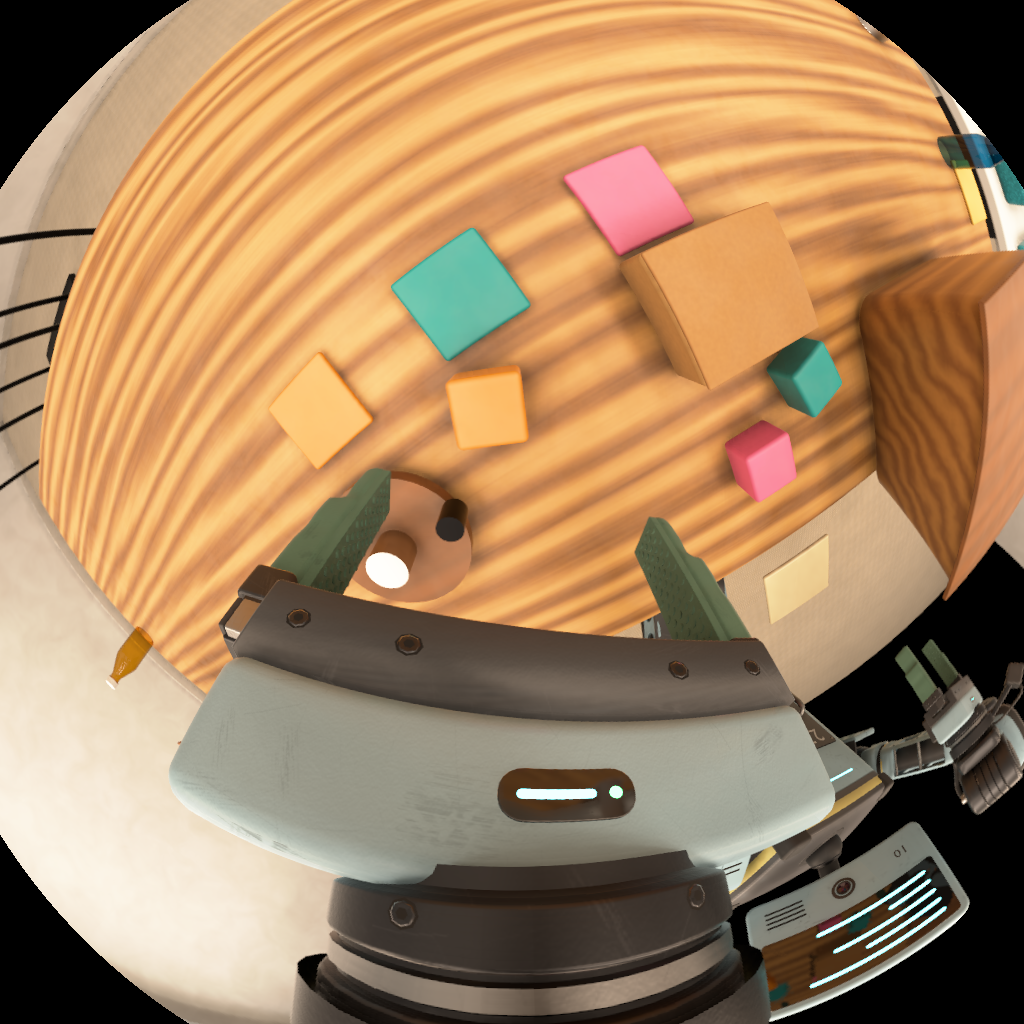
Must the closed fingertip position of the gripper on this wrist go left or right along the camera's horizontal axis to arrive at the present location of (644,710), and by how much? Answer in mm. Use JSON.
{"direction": "right", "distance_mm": 19}

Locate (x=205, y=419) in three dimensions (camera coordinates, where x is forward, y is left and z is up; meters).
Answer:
(0.317, 0.365, 0.110)

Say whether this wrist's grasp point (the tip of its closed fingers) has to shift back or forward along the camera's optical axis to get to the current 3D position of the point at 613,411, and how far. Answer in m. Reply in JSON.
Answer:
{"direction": "forward", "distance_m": 0.176}

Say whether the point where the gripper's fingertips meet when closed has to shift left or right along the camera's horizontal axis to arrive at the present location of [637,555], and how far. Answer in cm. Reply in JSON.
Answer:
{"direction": "right", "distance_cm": 5.3}

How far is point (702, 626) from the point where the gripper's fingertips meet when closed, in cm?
8.5

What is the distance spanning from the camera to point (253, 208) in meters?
0.21

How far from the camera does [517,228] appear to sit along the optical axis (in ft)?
0.81

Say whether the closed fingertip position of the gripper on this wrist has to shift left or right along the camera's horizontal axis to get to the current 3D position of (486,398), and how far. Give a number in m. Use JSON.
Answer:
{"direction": "left", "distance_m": 0.023}

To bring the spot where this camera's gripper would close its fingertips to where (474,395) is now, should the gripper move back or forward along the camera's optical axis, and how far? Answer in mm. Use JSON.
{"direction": "forward", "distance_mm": 120}

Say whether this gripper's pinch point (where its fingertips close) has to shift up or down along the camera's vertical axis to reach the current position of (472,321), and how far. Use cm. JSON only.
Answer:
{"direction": "up", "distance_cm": 16.3}

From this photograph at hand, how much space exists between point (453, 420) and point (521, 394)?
5.8cm

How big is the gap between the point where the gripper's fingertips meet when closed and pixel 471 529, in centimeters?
23.4

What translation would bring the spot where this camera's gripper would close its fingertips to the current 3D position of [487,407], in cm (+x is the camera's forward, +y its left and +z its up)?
(12.5, 2.3, 8.3)

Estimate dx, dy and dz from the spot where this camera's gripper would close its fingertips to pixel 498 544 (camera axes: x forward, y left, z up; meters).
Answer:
(0.250, 0.018, -0.035)

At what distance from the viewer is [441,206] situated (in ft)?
0.76

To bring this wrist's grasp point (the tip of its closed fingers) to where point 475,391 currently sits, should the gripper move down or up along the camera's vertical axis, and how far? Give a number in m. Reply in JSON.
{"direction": "up", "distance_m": 0.094}

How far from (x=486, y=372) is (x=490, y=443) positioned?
0.192 ft

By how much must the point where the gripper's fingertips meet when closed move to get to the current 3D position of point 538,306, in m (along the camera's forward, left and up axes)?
(0.129, -0.019, 0.179)

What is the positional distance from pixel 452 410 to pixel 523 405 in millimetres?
56

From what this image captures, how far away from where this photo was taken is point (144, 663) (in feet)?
6.76
